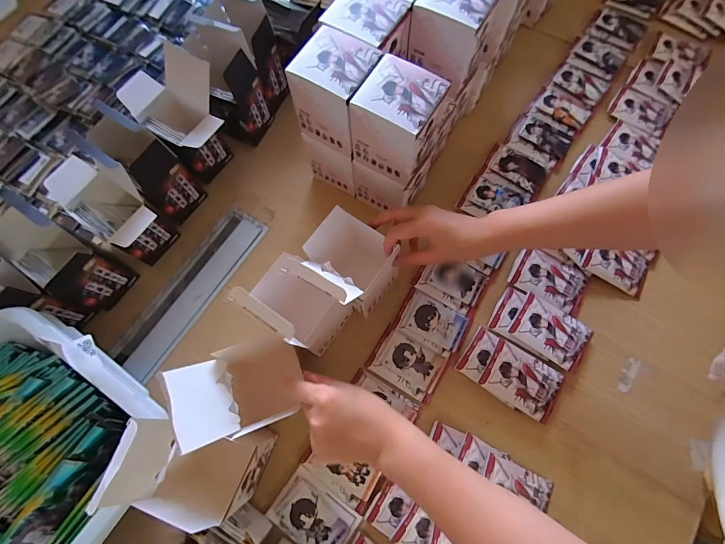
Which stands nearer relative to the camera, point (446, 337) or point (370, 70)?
point (370, 70)

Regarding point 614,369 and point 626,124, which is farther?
point 626,124

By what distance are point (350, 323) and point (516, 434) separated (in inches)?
10.80

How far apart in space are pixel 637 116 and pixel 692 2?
31.6cm

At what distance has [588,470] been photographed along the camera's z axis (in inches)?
18.82

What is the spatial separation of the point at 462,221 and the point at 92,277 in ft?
1.67

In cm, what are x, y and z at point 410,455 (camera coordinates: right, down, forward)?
(4.6, 17.5, 34.5)

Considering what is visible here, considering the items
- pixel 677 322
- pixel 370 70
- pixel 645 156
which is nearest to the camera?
pixel 370 70

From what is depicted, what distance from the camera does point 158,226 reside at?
1.801ft

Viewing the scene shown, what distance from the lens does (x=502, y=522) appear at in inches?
12.40

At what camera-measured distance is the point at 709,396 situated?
49.7 centimetres

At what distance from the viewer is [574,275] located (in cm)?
55.0

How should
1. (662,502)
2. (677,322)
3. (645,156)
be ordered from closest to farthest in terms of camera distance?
(662,502) → (677,322) → (645,156)

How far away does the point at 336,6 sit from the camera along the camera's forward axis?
442 millimetres

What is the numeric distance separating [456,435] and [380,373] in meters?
0.13

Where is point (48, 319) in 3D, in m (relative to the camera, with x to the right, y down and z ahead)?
(-0.376, 0.057, 0.433)

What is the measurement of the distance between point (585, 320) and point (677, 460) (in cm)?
20.9

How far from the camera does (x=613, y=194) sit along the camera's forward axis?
379 mm

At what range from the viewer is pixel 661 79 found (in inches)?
25.56

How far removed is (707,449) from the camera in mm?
482

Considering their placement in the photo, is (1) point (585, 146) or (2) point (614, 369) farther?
(1) point (585, 146)

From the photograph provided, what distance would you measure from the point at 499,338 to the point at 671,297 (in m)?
0.29

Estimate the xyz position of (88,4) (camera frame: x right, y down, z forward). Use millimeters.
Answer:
(-579, -564, 763)
